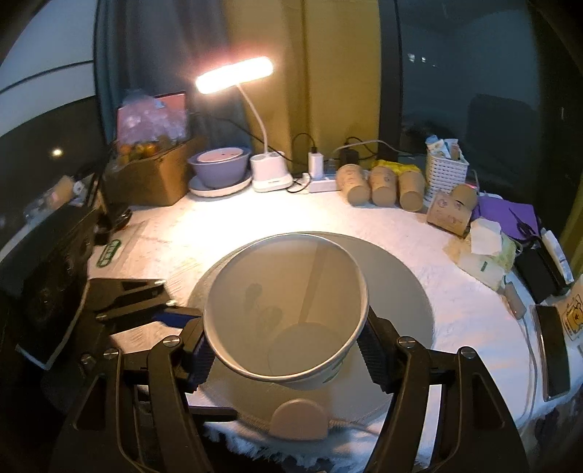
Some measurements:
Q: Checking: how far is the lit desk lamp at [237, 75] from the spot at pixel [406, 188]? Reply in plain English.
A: About 41.7 centimeters.
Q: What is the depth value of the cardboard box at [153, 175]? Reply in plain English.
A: 46.0 centimeters or so.
